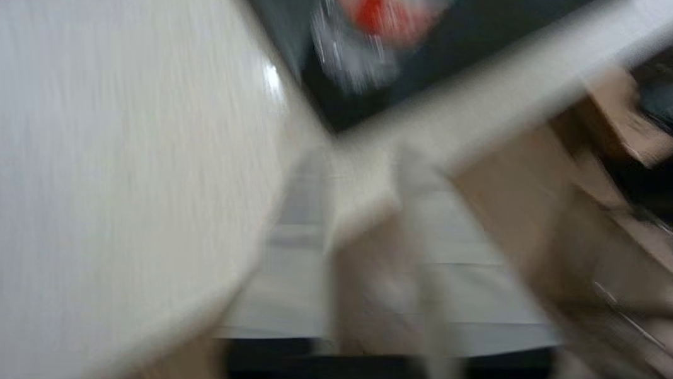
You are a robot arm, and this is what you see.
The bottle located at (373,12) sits 23 cm from the camera.
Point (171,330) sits 25 cm from the camera.
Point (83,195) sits 26 cm from the camera.
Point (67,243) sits 25 cm from the camera.
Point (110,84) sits 28 cm from the camera.
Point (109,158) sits 27 cm from the camera.
